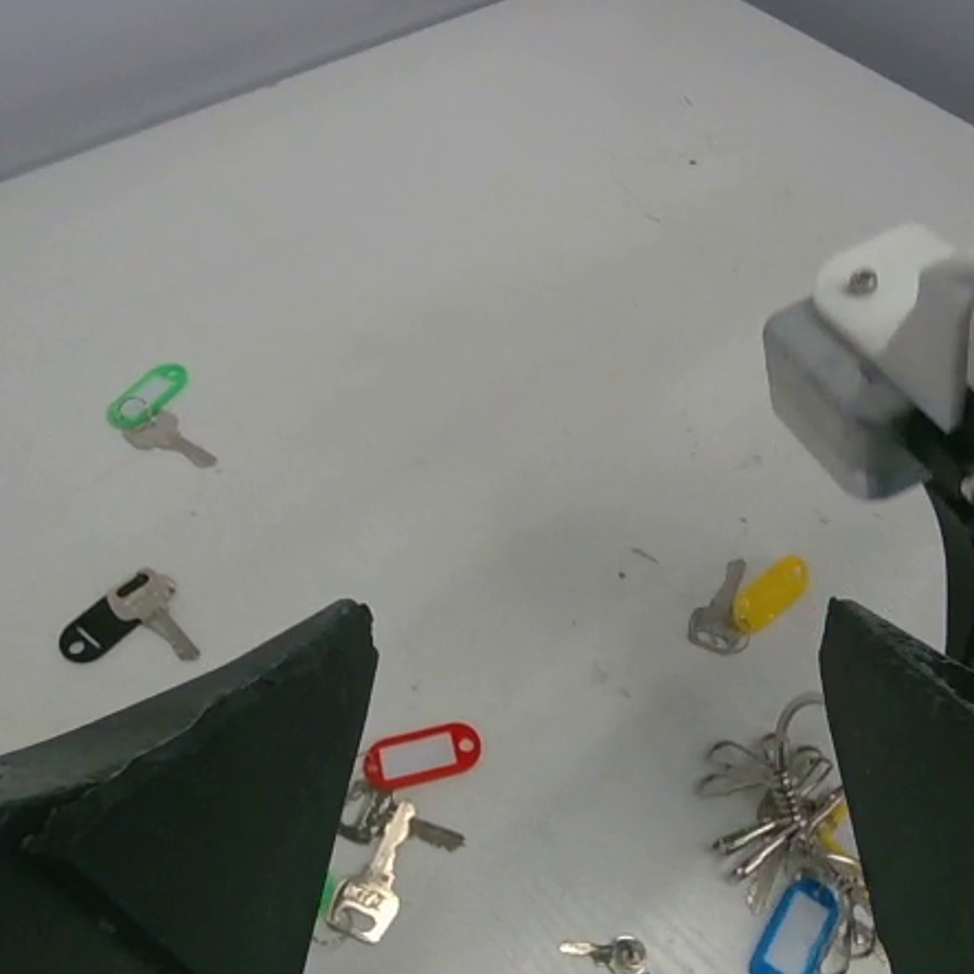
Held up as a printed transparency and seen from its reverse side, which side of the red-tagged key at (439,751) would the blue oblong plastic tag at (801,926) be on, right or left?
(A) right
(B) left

B

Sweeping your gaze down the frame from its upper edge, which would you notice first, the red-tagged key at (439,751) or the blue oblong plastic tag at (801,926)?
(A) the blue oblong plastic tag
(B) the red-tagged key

B

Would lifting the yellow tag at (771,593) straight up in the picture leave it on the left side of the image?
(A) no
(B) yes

A

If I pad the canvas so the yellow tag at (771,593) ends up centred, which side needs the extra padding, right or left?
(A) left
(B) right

B

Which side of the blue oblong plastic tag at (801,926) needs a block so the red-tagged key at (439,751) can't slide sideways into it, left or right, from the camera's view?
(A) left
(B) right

A

